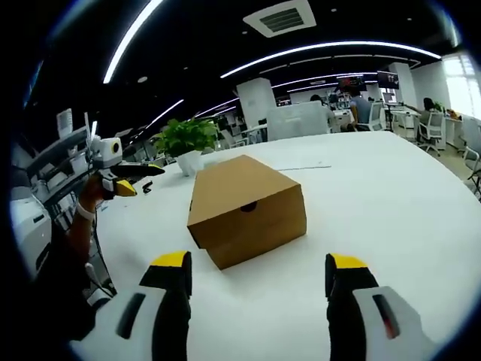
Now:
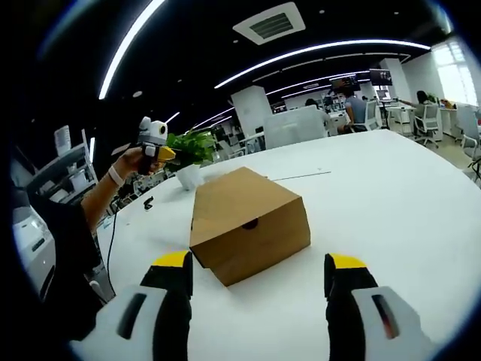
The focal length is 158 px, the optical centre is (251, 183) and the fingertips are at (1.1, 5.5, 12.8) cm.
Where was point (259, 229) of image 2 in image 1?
[257, 213]
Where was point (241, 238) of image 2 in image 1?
[238, 221]
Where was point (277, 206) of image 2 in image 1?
[276, 191]
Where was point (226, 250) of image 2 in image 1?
[223, 231]
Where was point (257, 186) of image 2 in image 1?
[256, 173]
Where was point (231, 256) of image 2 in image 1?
[228, 239]
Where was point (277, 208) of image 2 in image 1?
[276, 193]
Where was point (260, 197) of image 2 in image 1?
[259, 182]
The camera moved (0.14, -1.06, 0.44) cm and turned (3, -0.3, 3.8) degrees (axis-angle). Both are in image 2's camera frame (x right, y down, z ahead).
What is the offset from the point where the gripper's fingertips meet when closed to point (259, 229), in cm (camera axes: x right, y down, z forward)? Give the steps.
Match in image 1: (257, 213)
Lens distortion: small
Corrected for the turn = (257, 213) rotated by (-3, 0.3, -3.8) degrees = (260, 221)
Shift in y = 221 - 229 = -8 px, too small to triangulate
Depth by eye ≈ 19.8 cm
Right of the camera ≈ 1.0 cm
Down from the camera ≈ 6.0 cm
Offset = (right, down, depth) - fingertips = (1.0, 6.0, 19.8) - (1.1, 5.5, 12.8) = (-0.1, 0.5, 7.0) cm
Is that point where the fingertips would close? no
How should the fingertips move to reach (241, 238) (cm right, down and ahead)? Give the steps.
Match in image 1: (238, 221)
Lens distortion: small
Corrected for the turn = (238, 221) rotated by (-3, 0.3, -3.8) degrees = (242, 231)
Shift in y = 231 - 238 = -7 px, too small to triangulate
Depth by eye ≈ 19.3 cm
Right of the camera ≈ -1.3 cm
Down from the camera ≈ 7.1 cm
Offset = (right, down, depth) - fingertips = (-1.3, 7.1, 19.3) - (1.1, 5.5, 12.8) = (-2.4, 1.6, 6.5) cm
Is that point where the fingertips would close? no
